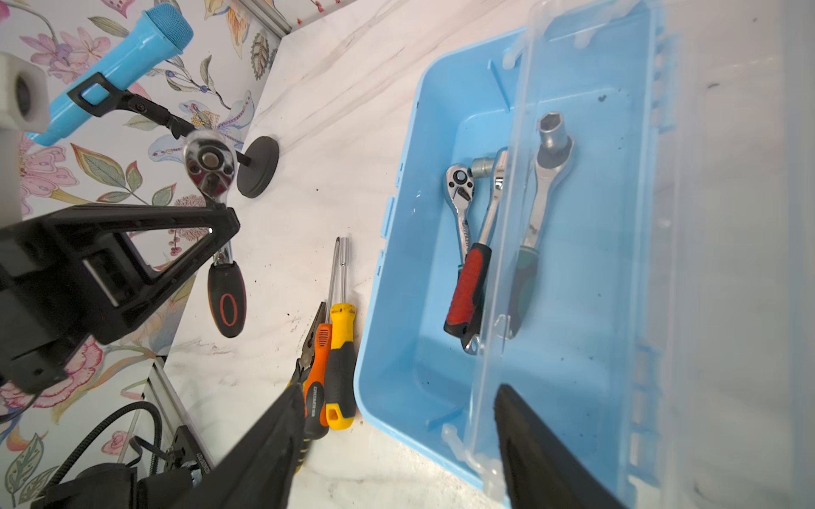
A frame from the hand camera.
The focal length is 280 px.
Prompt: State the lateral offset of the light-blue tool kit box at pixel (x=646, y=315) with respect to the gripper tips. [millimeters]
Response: 112 mm right

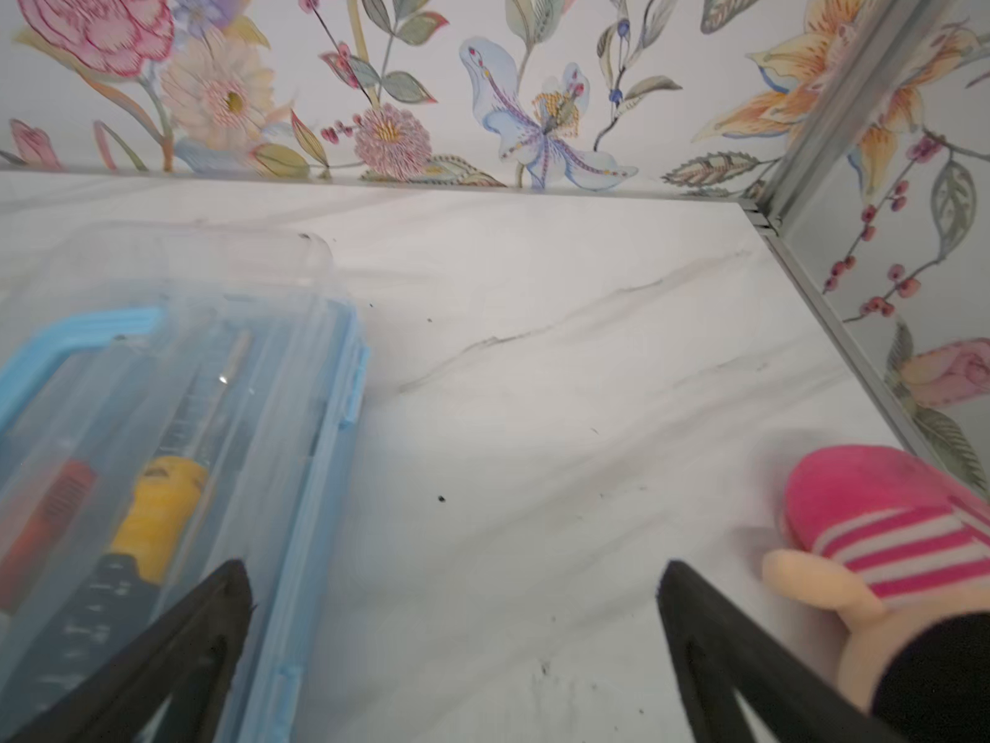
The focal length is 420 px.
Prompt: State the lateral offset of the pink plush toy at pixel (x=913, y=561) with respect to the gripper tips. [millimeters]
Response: 212 mm right

